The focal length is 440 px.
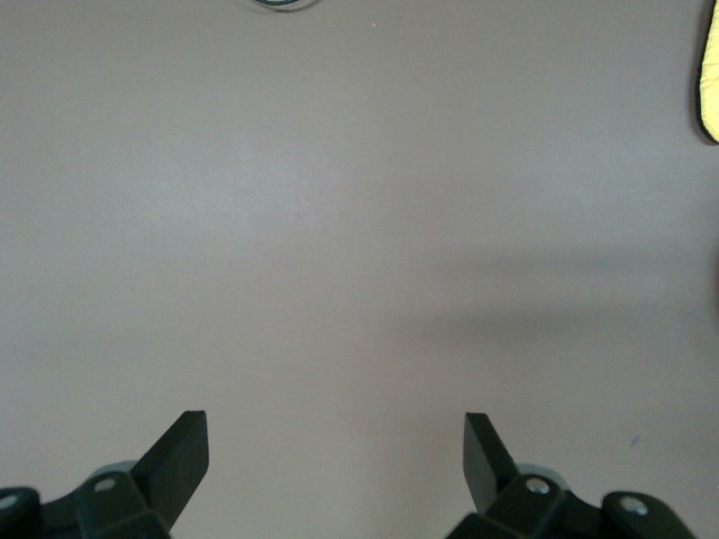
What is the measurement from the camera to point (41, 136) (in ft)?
1.943

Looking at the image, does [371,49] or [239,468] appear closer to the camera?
[371,49]

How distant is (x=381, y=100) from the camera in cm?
57.5

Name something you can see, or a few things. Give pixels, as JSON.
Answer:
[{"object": "mitt", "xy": [708, 79]}]

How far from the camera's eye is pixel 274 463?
0.640m

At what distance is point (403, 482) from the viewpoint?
2.093 feet

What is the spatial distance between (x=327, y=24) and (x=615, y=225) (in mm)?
469

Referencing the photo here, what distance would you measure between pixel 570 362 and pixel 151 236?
0.613 m

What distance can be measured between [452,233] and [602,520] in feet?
1.679

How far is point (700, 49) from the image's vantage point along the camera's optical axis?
55.9 cm

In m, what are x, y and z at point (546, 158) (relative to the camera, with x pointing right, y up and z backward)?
(0.245, 0.154, -0.579)

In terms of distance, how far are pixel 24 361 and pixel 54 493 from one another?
0.209m

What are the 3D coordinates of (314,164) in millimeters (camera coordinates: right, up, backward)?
(-66, 148, -587)

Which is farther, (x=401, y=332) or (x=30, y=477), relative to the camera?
(x=30, y=477)

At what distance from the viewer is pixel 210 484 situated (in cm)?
64.7

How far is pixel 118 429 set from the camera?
64.0 centimetres

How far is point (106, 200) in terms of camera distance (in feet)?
1.969

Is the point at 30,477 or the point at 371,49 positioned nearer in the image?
the point at 371,49
